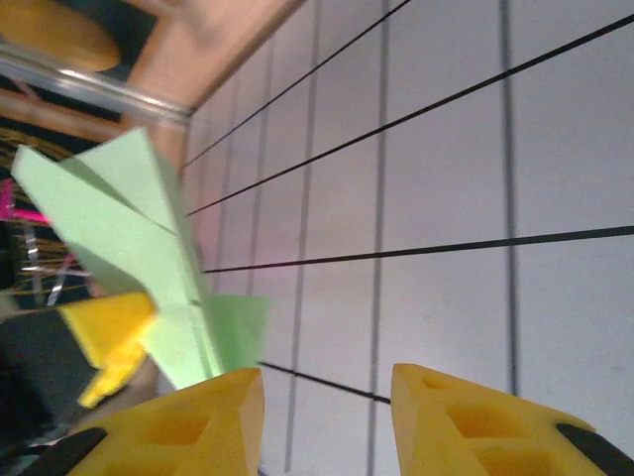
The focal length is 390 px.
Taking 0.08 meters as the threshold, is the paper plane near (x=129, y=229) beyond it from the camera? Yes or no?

yes

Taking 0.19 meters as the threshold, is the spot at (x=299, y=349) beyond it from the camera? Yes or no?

yes

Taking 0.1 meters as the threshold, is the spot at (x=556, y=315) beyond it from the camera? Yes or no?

yes

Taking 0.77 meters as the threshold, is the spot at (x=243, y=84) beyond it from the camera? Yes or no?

no

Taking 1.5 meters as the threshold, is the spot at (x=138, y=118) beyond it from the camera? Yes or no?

no

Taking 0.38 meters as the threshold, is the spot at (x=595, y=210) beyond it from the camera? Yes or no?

no

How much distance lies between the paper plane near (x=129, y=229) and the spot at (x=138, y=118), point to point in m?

about 0.645 meters

